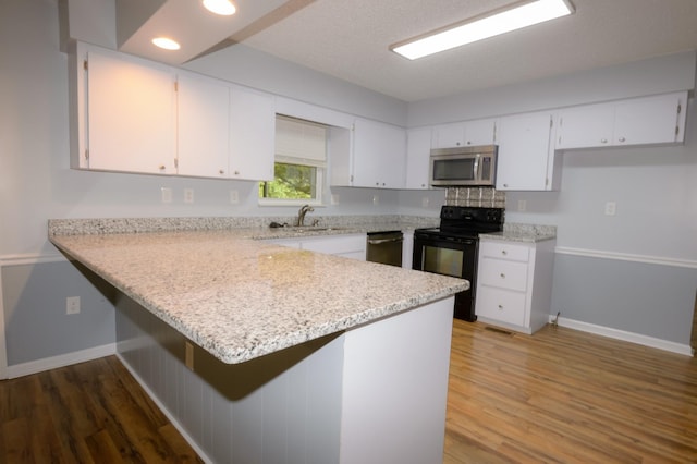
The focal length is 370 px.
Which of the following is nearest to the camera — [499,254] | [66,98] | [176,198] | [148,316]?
[148,316]

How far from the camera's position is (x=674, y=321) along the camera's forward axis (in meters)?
3.14

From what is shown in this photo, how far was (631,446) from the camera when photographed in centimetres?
186

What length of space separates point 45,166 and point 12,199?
0.28m

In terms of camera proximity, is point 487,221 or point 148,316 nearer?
point 148,316

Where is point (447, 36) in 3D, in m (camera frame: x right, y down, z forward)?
(0.69, -1.37, 2.58)

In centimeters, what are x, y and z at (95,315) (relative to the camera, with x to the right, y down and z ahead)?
(-185, 61, 269)

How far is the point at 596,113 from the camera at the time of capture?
324cm

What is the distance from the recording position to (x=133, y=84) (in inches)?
95.7

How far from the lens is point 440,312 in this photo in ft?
4.28

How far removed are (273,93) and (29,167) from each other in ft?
5.99

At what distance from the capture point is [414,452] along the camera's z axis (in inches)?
49.3

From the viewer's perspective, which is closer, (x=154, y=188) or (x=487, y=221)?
(x=154, y=188)

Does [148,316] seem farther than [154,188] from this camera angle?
No

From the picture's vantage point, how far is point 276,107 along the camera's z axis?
3.27m

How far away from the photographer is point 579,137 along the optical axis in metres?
3.33

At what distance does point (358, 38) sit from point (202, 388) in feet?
8.24

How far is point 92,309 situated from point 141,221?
718mm

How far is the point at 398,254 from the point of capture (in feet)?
13.8

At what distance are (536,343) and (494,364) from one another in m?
0.72

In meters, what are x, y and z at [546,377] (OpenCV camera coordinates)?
(1.38, 1.02, 2.57)

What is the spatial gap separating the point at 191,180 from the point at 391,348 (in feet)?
8.22

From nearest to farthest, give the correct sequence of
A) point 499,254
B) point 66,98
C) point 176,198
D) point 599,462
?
1. point 599,462
2. point 66,98
3. point 176,198
4. point 499,254
